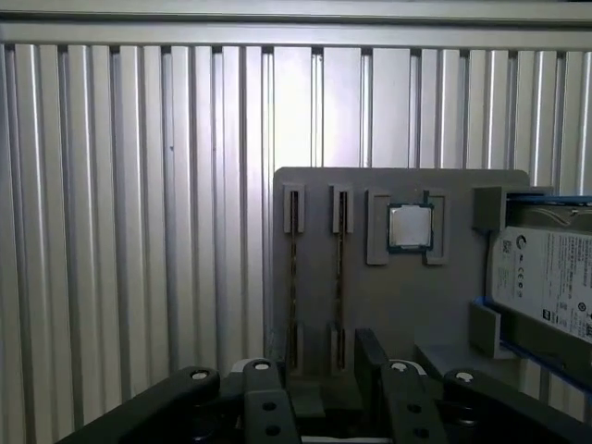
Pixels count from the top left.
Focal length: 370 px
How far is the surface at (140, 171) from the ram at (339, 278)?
approximately 7.1 inches

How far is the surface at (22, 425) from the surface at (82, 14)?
approximately 13.2 inches

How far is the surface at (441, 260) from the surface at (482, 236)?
approximately 1.6 inches

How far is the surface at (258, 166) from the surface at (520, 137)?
approximately 8.4 inches

